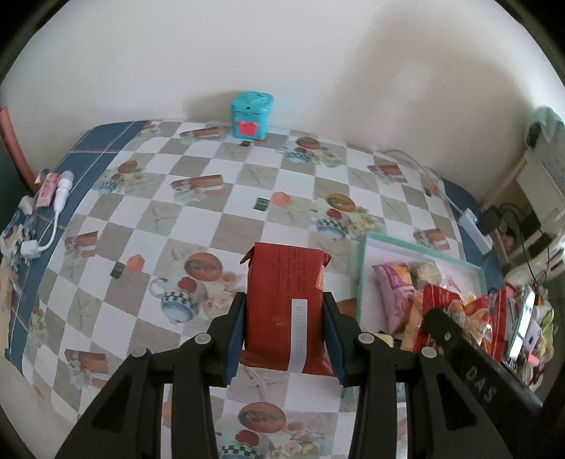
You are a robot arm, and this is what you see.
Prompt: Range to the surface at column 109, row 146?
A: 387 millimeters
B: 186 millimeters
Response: A: 387 millimeters

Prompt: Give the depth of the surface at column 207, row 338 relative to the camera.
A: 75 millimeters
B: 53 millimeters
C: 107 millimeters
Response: A: 75 millimeters

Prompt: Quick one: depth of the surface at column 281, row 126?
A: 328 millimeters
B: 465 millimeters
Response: B: 465 millimeters

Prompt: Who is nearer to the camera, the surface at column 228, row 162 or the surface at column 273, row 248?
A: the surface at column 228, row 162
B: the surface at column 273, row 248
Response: B: the surface at column 273, row 248

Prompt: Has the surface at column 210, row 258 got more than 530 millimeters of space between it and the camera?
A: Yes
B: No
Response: B: No

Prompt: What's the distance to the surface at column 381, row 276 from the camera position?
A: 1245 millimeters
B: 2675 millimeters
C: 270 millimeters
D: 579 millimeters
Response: C: 270 millimeters

